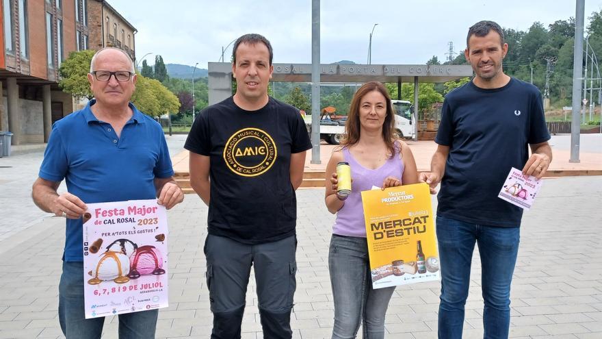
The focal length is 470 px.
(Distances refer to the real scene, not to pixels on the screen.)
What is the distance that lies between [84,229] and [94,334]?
0.59 metres

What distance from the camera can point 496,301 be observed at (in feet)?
9.77

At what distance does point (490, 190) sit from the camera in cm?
289

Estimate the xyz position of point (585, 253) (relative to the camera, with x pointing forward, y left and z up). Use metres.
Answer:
(6.21, -3.74, -1.10)

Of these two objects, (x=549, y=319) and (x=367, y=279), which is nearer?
(x=367, y=279)

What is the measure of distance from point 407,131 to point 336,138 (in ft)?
15.1

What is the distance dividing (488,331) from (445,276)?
44cm

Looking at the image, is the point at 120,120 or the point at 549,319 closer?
the point at 120,120

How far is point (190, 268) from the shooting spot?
572 cm

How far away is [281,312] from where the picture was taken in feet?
9.04

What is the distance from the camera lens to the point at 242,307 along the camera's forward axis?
278 cm

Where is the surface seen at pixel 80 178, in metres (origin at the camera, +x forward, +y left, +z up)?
(2.40, 1.12, -0.05)

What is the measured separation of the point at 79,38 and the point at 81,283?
45.0m

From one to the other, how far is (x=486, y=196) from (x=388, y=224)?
65cm

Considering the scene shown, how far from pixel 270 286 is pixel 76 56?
110ft

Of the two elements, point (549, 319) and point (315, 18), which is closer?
point (549, 319)

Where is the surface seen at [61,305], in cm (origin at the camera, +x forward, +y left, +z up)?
(250, 127, -72)

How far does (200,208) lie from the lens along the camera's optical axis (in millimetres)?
9898

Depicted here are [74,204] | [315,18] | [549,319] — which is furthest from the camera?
[315,18]

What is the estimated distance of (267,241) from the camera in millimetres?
2703

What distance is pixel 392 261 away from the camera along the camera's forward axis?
2801mm

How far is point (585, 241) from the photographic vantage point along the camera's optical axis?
22.3ft

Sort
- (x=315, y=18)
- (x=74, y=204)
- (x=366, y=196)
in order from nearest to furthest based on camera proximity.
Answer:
1. (x=74, y=204)
2. (x=366, y=196)
3. (x=315, y=18)
